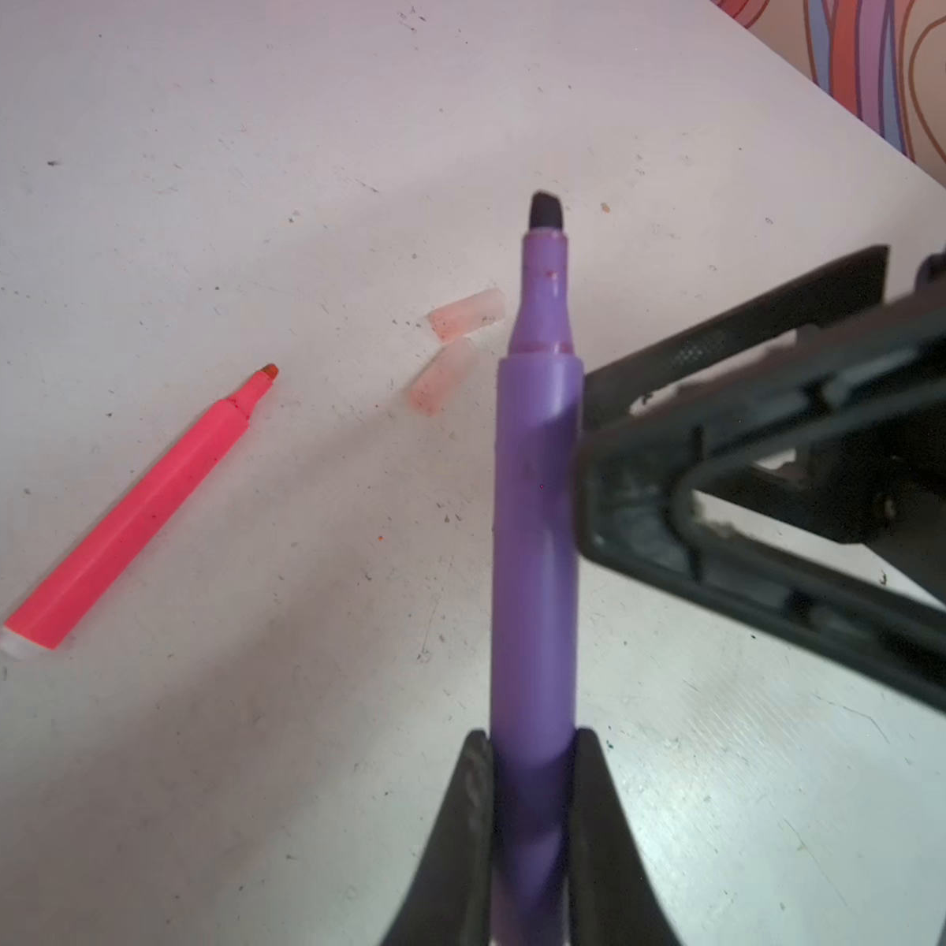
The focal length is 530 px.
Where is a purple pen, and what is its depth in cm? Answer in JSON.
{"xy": [534, 507], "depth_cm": 8.5}
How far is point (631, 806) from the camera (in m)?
0.192
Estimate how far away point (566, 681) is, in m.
0.086
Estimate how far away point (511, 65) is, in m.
0.377
